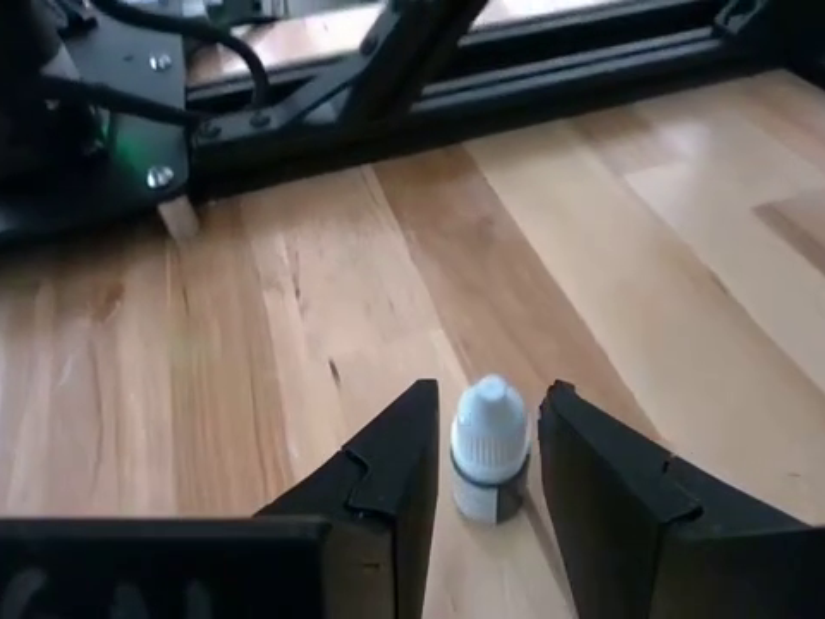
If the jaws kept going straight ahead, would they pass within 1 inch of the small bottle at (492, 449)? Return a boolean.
True
